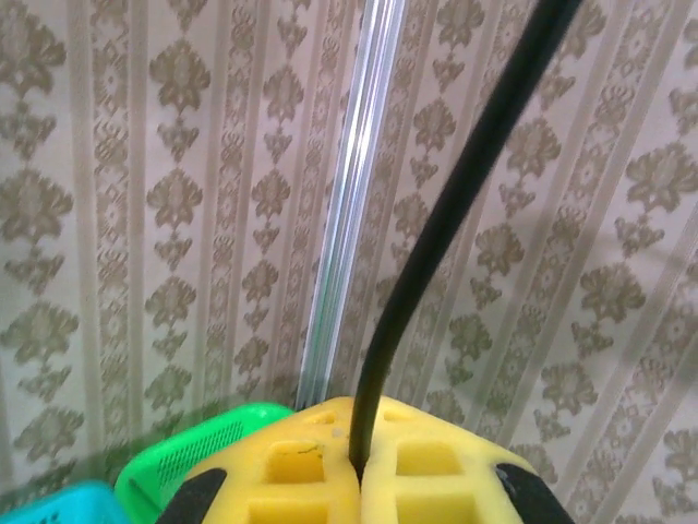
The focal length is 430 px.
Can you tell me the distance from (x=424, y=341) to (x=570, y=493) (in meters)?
0.276

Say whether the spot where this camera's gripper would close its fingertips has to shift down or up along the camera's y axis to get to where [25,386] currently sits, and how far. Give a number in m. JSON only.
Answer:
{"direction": "down", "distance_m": 0.097}

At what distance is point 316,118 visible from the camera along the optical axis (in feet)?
1.995

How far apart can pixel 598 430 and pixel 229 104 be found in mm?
597

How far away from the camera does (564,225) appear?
1.669 feet

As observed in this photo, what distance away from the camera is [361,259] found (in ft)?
2.376

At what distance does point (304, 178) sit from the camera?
635 mm

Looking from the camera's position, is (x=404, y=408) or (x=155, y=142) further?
(x=155, y=142)

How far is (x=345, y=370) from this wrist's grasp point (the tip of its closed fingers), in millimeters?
718

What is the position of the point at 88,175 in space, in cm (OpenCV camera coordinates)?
(-26.0, -8.6, 41.5)

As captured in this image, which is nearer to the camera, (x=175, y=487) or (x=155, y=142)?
(x=155, y=142)

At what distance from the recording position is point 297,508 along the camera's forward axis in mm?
60

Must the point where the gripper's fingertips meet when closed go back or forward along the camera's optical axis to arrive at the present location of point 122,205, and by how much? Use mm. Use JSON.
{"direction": "forward", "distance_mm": 357}

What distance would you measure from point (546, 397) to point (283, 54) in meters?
0.556

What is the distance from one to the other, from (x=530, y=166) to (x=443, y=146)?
12.4 centimetres

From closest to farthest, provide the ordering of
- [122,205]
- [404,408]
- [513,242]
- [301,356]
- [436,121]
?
[404,408] < [122,205] < [513,242] < [436,121] < [301,356]

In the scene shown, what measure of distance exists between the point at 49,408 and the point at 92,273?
166 millimetres

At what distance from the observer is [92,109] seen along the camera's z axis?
397 millimetres

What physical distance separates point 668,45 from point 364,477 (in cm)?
53.8

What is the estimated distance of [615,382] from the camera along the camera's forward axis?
499 mm

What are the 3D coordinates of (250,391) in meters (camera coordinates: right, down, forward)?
(-0.176, 0.221, 0.728)

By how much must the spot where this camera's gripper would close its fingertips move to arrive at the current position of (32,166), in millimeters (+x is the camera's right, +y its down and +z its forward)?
(-290, -121, 285)

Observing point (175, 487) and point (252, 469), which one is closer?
point (252, 469)

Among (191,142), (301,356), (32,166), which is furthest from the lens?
(301,356)

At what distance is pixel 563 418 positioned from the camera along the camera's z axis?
545 mm

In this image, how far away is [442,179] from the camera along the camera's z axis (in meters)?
0.603

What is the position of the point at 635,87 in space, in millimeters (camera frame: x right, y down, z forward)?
(298, -184, 444)
